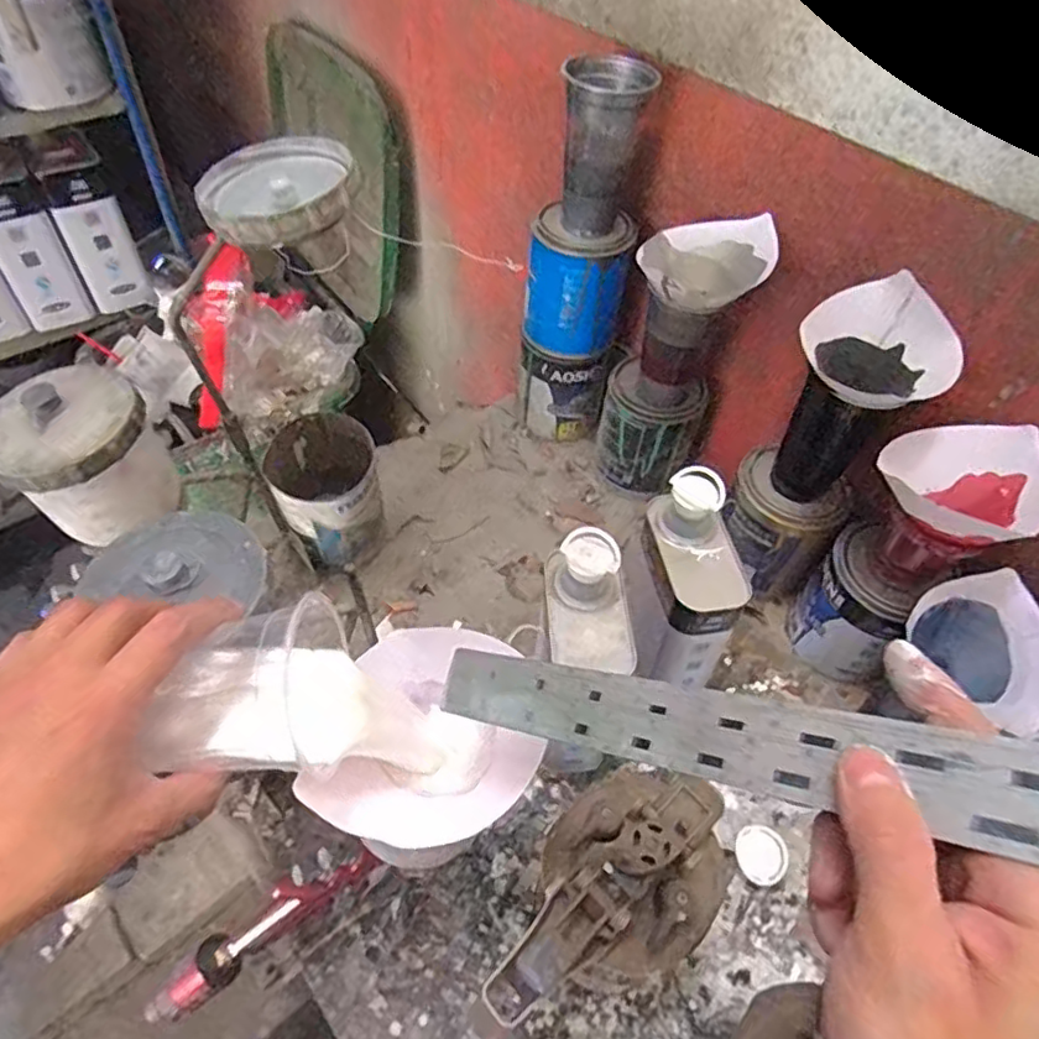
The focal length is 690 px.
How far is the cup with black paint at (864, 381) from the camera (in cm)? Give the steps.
Edge pixels: (771, 484), (955, 331)
Real size ≈ 20.8 cm
Apparent size = √((955 - 771)² + (484 - 331)²) = 239 px
Depth = focal length × real size / apparent size = 690 × 20.8 / 239 = 60.1 cm
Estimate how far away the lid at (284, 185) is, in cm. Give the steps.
Edge pixels: (201, 215), (355, 163)
Real size ≈ 10.9 cm
Apparent size = √((355 - 201)² + (215 - 163)²) = 163 px
Depth = focal length × real size / apparent size = 690 × 10.9 / 163 = 46.1 cm
